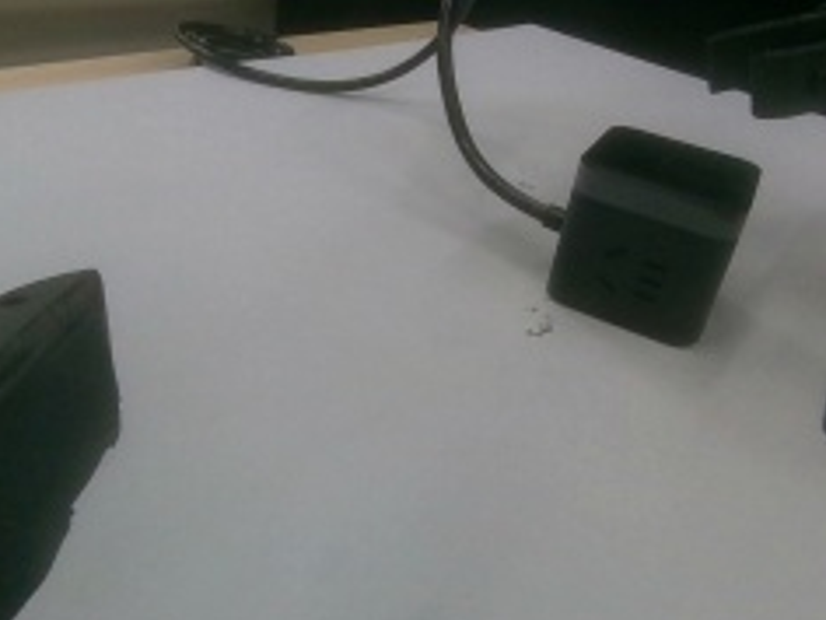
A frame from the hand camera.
2cm wide hole, the black cube-shaped socket block seen at (x=666, y=190) pass or not
Yes or no? no
How far away from the viewer does the black cube-shaped socket block seen at (x=666, y=190) sit? 25.8cm
